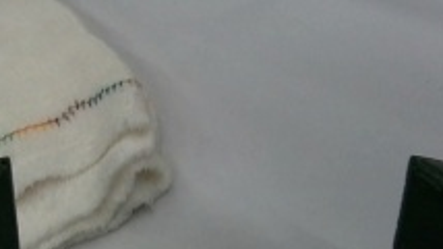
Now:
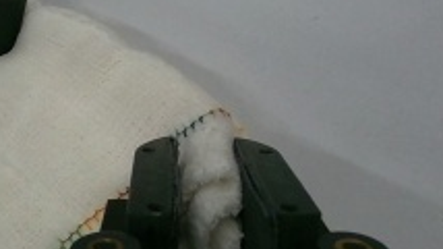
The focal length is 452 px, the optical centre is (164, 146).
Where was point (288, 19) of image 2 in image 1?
[157, 3]
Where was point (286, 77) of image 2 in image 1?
[149, 36]
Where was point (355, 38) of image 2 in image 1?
[195, 15]
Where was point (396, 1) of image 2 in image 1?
out of view
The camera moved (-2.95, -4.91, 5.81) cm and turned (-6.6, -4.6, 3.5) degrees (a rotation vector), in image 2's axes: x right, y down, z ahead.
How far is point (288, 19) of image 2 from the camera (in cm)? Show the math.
Same point in image 1: (157, 3)
Lens distortion: small
Corrected for the turn = (157, 3) rotated by (6.6, 4.6, -3.5) degrees = (183, -57)
Shift in x = 183 - 288 = -105 px
Pixels from centre = 183 - 164 = 19 px
Depth = (focal length · move right - pixels from centre · move ahead) / shift = (452 · (-2.95) - 19 · 5.81) / (-105) = (-1333.4 - 110.39) / (-105) = -1443.79 / (-105) = 13.8 cm
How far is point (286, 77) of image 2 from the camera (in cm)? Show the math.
Same point in image 1: (149, 36)
Lens distortion: small
Corrected for the turn = (149, 36) rotated by (6.6, 4.6, -3.5) degrees = (177, -21)
Shift in x = 177 - 286 = -109 px
Pixels from centre = 177 - 164 = 13 px
Depth = (focal length · move right - pixels from centre · move ahead) / shift = (452 · (-2.95) - 13 · 5.81) / (-109) = (-1333.4 - 75.53) / (-109) = -1408.93 / (-109) = 12.9 cm
